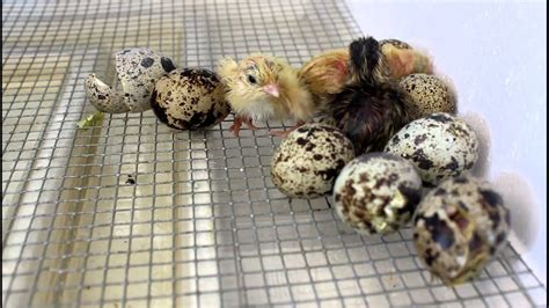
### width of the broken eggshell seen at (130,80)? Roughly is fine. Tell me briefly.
About 3 cm.

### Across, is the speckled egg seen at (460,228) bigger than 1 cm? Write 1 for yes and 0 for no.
1

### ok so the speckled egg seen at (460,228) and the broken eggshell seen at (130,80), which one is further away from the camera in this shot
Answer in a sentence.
The broken eggshell is further away.

